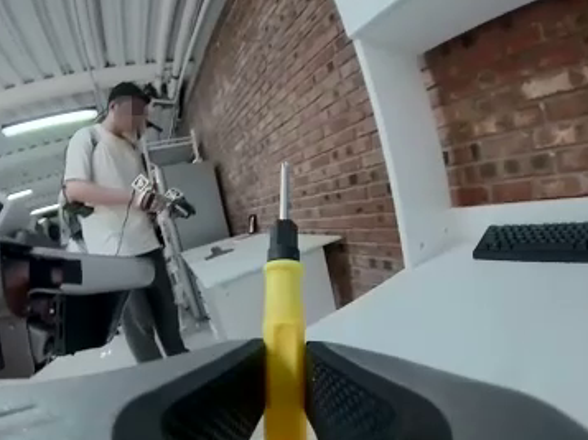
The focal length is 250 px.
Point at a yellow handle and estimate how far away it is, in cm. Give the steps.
Location: (282, 345)
Endpoints: (264, 323), (305, 323)
Apparent span = 305 − 264 = 41 px
True span ≈ 1.9 cm
Depth = focal length × true span ÷ apparent span = 250 × 1.9 ÷ 41 = 11.6 cm
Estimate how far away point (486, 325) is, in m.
0.25
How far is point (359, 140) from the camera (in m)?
0.91
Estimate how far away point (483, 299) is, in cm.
30.6
